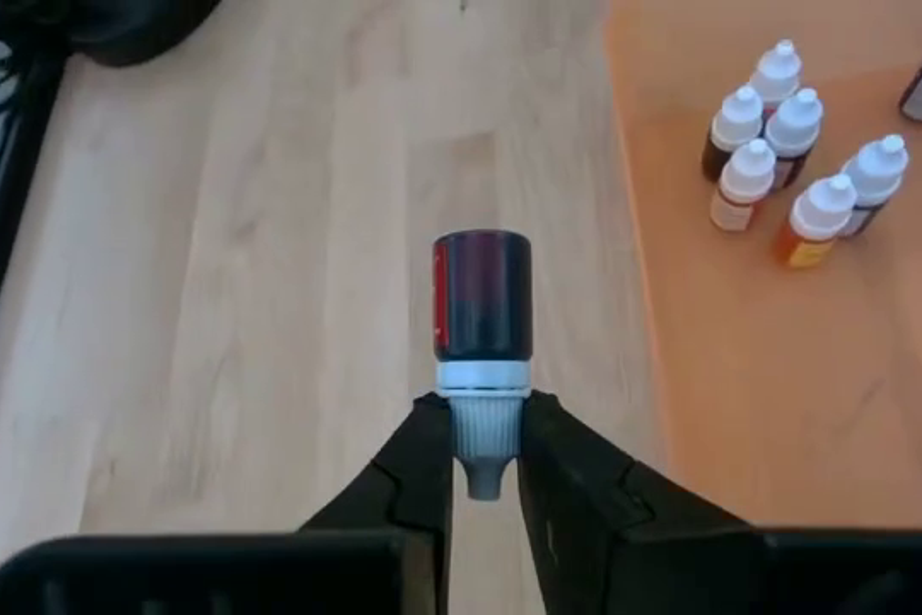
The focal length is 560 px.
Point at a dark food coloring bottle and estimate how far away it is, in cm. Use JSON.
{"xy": [875, 169], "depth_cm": 18.5}
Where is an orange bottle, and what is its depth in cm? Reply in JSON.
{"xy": [822, 207], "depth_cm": 18.9}
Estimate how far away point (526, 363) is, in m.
0.11
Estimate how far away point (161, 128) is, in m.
0.38
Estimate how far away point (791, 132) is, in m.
0.20
